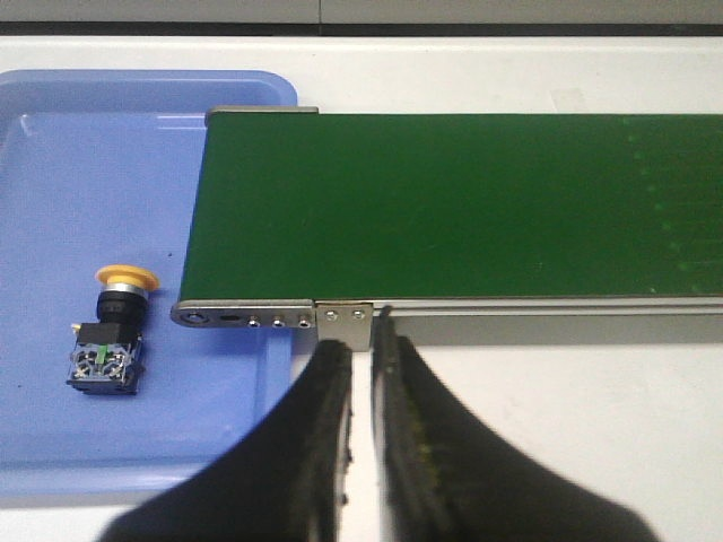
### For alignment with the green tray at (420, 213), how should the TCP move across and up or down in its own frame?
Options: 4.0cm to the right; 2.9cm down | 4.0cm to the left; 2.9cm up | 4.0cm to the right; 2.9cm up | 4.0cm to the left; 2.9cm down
4.0cm to the right; 2.9cm down

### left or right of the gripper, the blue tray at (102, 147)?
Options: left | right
left

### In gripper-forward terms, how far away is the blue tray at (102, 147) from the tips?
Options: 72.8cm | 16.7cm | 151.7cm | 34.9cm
34.9cm

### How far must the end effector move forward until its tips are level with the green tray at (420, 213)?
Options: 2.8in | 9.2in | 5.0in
9.2in

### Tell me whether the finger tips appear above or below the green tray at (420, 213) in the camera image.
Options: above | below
below

